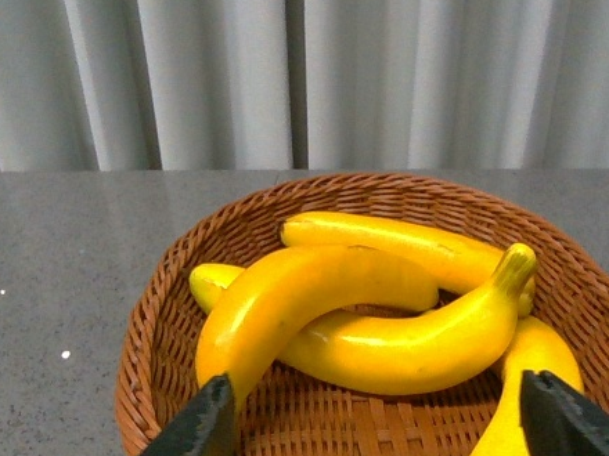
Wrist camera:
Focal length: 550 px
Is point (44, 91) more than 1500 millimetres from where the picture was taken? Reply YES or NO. NO
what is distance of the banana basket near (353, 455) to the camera Approximately 26.0 centimetres.
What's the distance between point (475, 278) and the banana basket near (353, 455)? About 14.1 centimetres, straight-line.
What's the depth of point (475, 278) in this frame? About 34.2 centimetres from the camera.
